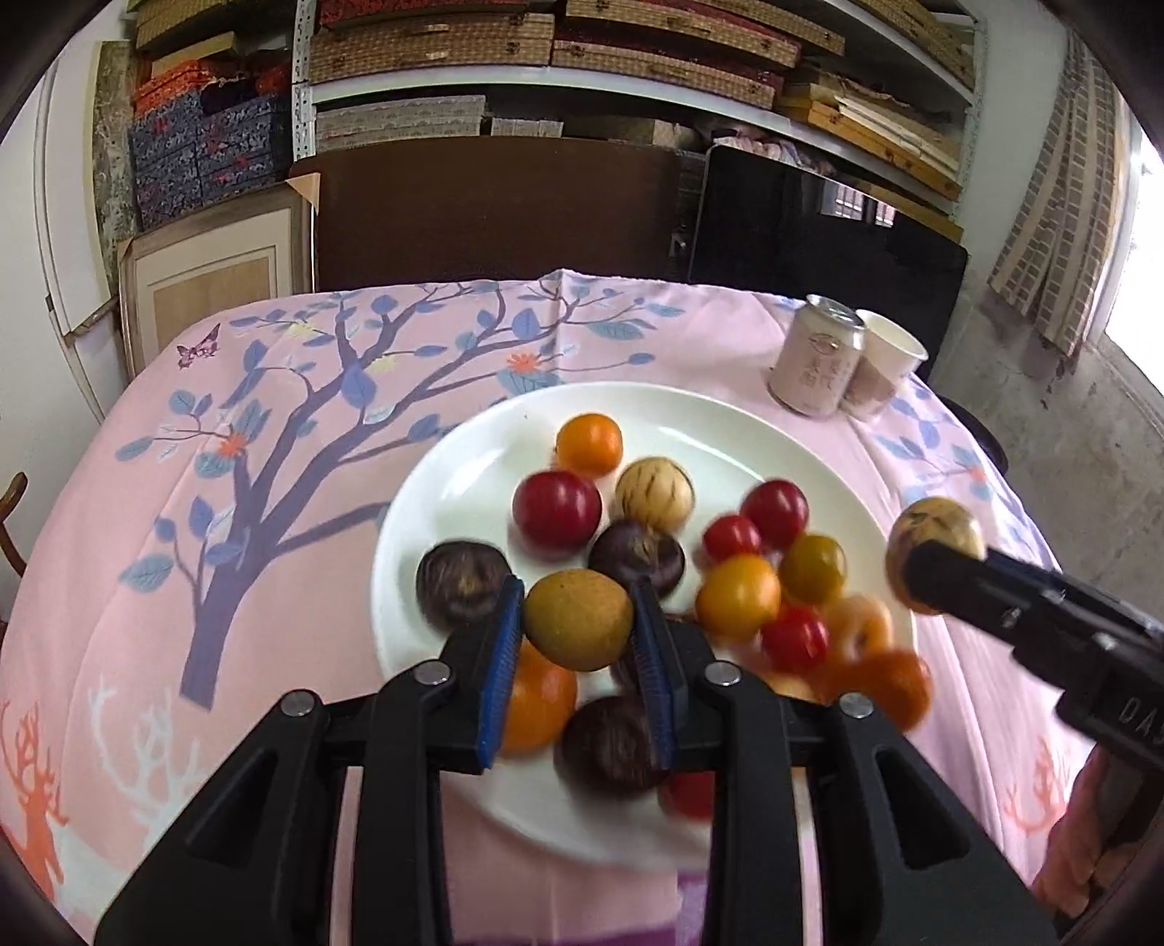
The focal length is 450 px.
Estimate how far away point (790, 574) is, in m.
0.188
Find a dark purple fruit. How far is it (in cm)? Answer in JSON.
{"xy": [628, 553], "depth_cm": 19.0}
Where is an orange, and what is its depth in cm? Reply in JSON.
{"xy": [588, 444], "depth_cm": 22.9}
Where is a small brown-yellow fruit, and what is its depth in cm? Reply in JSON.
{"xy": [580, 615], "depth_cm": 10.6}
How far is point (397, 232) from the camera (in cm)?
82.5
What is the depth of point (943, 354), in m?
1.097
